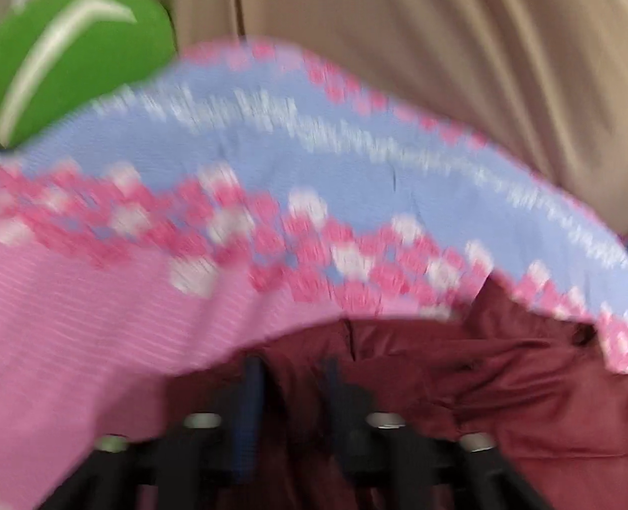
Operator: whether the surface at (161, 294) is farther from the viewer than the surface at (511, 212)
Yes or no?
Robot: No.
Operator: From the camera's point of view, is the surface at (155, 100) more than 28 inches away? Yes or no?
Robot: No.
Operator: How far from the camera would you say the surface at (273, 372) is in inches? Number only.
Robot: 4.9
